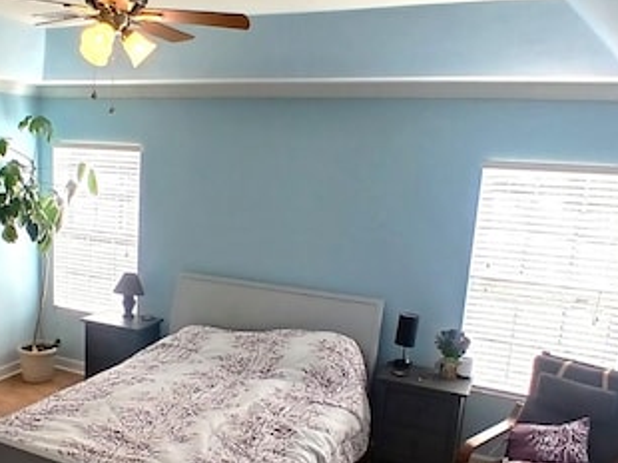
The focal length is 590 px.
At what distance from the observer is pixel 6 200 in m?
4.37

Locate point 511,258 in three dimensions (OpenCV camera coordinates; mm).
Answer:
(1212, 183, 3903)

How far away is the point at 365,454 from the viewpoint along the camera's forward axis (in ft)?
12.7

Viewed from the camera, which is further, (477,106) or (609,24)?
(477,106)

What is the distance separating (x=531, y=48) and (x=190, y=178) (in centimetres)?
241

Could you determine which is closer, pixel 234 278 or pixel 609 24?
pixel 609 24

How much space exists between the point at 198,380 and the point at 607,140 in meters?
2.72

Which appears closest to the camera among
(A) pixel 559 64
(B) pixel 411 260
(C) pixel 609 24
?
(C) pixel 609 24

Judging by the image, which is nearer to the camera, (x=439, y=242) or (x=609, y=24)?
(x=609, y=24)

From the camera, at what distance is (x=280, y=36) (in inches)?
148

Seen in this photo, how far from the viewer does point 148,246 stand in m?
4.72

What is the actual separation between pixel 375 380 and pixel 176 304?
1.66 meters

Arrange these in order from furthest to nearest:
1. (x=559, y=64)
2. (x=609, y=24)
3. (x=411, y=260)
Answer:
1. (x=411, y=260)
2. (x=559, y=64)
3. (x=609, y=24)

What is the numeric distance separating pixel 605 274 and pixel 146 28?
291cm

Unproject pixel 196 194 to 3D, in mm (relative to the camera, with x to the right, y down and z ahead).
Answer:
(-893, -280, 4531)

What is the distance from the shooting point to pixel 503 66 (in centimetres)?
353

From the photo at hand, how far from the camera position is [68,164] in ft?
16.3

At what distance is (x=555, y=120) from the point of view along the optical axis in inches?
148

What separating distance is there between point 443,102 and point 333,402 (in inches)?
77.7

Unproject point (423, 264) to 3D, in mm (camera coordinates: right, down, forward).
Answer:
(718, 230, 4035)

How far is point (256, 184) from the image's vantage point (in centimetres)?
436

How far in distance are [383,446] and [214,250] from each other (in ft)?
6.12

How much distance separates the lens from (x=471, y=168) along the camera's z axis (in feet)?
12.8
